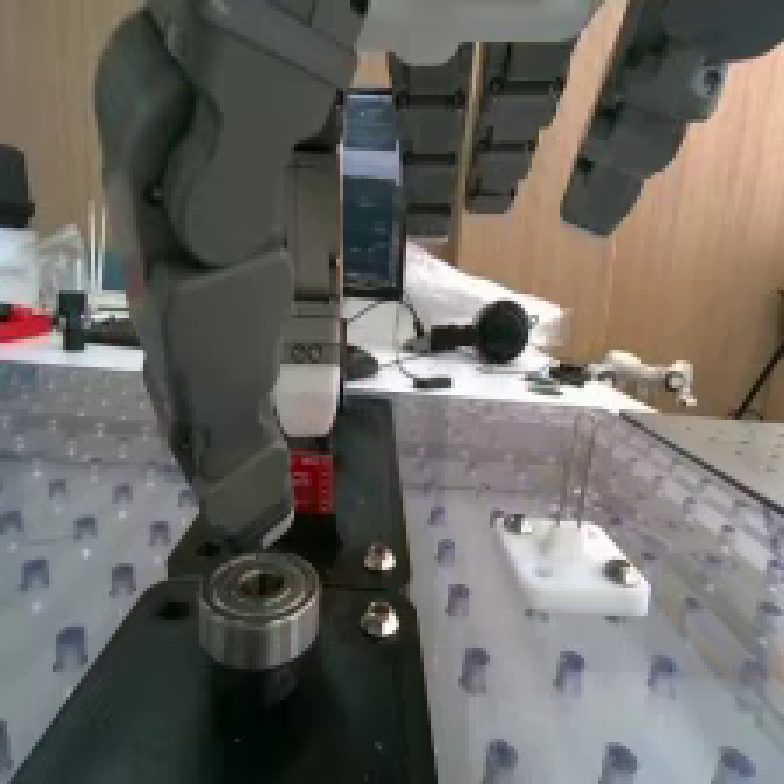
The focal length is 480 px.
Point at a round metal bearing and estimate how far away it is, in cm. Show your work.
Location: (260, 610)
Edges: (201, 612), (316, 612)
Span in the image = 316 - 201 = 115 px
True span: about 2.1 cm
Depth = focal length * true span / span in the image = 480 * 2.1 / 115 = 8.8 cm
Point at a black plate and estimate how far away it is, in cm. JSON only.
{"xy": [334, 701], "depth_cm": 9.5}
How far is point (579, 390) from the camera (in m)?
0.814
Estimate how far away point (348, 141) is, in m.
0.976
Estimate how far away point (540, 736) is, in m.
0.103
